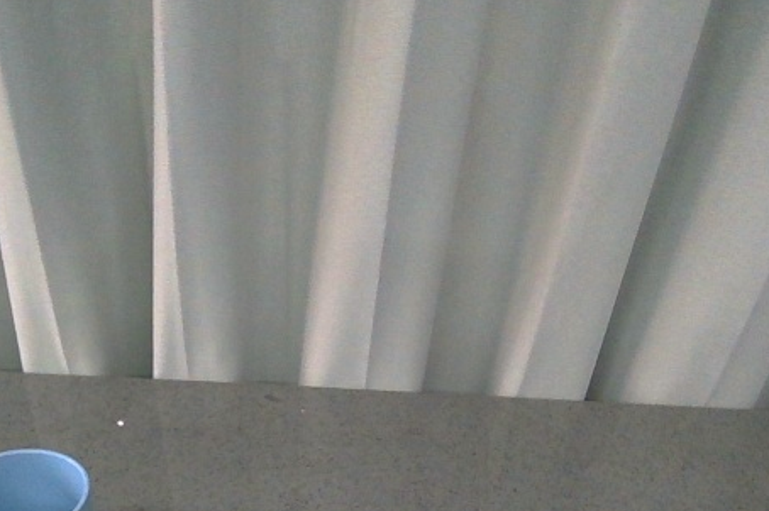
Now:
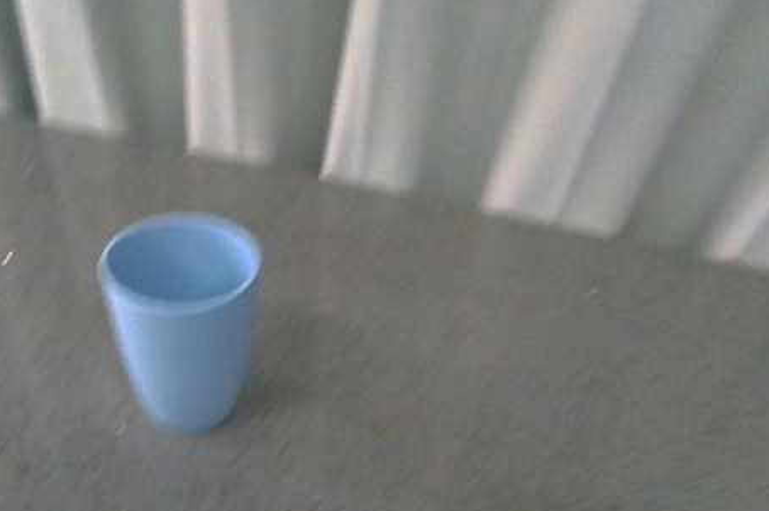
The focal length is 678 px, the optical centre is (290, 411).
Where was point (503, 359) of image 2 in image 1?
out of view
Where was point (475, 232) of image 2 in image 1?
[298, 407]
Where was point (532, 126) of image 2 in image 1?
[326, 313]
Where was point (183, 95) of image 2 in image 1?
[10, 325]
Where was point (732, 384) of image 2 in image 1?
[538, 504]
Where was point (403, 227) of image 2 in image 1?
[234, 413]
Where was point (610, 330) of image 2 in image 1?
[429, 476]
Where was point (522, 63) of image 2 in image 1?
[306, 265]
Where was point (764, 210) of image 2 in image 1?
[526, 354]
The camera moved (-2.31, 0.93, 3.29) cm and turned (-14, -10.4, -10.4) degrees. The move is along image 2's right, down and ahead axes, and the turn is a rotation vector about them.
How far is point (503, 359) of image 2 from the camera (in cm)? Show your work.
In image 1: out of view, so can't triangulate
Depth by eye ≈ 47.6 cm
